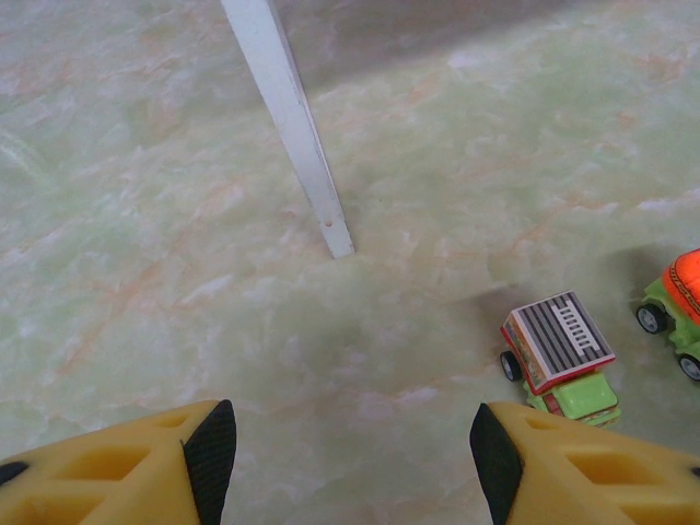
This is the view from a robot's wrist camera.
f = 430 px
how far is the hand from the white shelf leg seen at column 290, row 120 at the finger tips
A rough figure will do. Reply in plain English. 96 millimetres, roughly.
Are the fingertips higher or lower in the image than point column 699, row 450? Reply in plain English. In the image, the fingertips appear higher than point column 699, row 450.
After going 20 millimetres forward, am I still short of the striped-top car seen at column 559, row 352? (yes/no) yes
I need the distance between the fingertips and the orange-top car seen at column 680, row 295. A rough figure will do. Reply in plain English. Looks like 146 millimetres.
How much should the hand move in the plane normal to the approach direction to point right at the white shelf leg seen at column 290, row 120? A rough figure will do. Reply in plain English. Move 23 millimetres to the left and 43 millimetres up.
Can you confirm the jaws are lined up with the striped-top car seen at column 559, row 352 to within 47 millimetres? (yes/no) no
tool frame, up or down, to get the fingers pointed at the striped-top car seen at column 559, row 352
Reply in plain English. It's down in the gripper's frame.
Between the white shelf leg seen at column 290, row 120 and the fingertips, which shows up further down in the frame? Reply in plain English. In the frame, the fingertips appear further down.
